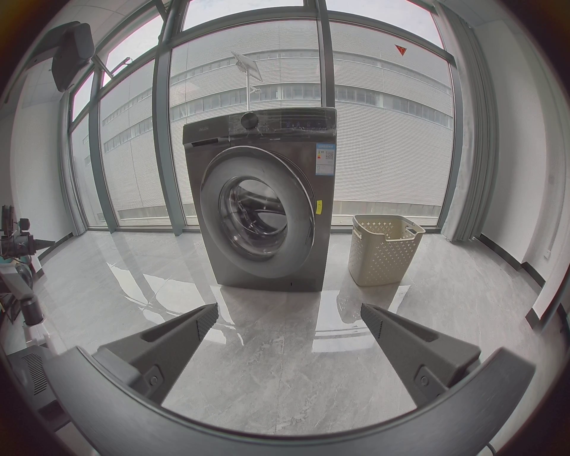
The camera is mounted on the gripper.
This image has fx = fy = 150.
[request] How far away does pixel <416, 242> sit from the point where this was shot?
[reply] I'd estimate 66 centimetres.
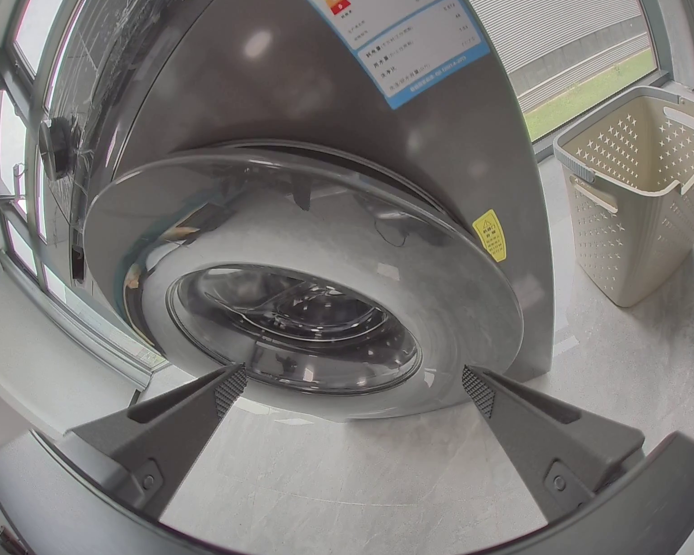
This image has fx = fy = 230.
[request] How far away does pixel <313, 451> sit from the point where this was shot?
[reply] I'd estimate 66 centimetres.
